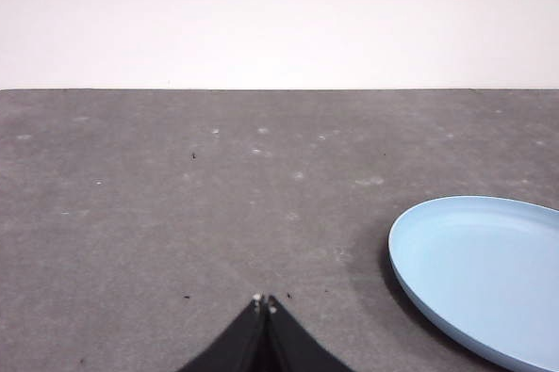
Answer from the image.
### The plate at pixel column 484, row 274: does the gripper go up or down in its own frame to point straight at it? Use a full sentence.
In the end effector's frame, the vertical direction toward the plate at pixel column 484, row 274 is down.

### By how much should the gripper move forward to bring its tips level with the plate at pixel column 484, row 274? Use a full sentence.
The plate at pixel column 484, row 274 lies ahead of the gripper tips, along the gripper axis, by 0.185 metres.

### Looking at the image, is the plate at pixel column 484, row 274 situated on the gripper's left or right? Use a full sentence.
Measured against the claw, the plate at pixel column 484, row 274 lies right.

